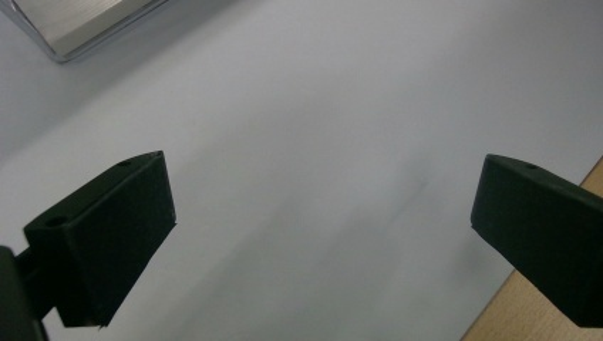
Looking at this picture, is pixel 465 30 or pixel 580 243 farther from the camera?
pixel 465 30

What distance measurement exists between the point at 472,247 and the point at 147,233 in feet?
0.379

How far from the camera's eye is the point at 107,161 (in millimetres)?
155

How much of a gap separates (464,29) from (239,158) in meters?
0.145

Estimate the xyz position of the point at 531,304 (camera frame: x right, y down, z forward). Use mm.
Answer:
(82, 48, 109)

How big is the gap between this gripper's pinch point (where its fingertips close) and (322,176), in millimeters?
29

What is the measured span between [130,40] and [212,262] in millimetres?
156

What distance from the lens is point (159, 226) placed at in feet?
0.251

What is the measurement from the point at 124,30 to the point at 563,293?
248 millimetres

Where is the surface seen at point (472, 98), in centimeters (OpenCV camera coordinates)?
(8.5, -3.6, 15.2)

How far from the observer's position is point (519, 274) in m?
0.115

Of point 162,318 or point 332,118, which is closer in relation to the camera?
point 162,318

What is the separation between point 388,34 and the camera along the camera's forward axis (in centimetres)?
17.6

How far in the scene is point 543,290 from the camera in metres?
0.072

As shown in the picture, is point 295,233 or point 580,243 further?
point 295,233

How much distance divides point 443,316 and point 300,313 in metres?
0.052

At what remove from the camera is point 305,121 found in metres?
0.155

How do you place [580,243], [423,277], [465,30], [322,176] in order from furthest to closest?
[465,30] > [322,176] > [423,277] > [580,243]

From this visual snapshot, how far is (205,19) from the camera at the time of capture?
0.198m

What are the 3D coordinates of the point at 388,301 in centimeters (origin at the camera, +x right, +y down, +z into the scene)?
(3.3, 4.9, 11.5)

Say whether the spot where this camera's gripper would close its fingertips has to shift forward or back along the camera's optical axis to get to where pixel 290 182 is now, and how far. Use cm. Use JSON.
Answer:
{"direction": "forward", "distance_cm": 2.9}

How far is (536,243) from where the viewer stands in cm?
7.3

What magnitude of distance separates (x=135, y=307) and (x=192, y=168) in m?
0.063

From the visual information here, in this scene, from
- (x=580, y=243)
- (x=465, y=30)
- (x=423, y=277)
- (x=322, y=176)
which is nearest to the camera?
(x=580, y=243)

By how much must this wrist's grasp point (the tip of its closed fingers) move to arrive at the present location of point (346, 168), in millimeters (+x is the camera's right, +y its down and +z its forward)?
(11, -3, 30)

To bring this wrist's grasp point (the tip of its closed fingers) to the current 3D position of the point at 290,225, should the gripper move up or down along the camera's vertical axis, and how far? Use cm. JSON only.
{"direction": "down", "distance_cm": 2.1}

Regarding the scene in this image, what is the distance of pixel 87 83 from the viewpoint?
0.182 m
